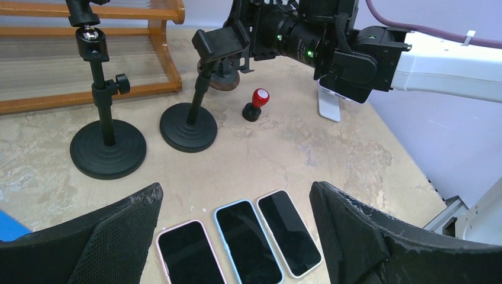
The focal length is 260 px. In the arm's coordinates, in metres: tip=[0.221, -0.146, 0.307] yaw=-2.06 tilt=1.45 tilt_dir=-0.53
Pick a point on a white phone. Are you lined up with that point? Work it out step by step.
White phone: at (300, 254)
Spot straight below the gripper: (178, 267)
Error right in the image ≈ 0.206 m
Error up in the image ≈ 0.035 m
Image right, in the arm's axes = (cos(yaw), sin(yaw)) = (cos(-2.06), sin(-2.06)) = (-0.470, -0.883)
Image up, in the arm's axes = (-sin(yaw), cos(yaw)) = (0.883, -0.470)
Move = error right * image right + error up * image up = 0.206 * (-0.470, -0.883) + 0.035 * (0.883, -0.470) = (-0.066, -0.198) m
Goal = tip + move = (0.221, -0.146) + (-0.066, -0.198) = (0.155, -0.344) m
Length of the move = sqrt((-0.066)^2 + (-0.198)^2) = 0.209 m
Lined up (within 0.02 m)? 0.209 >= 0.02, so no
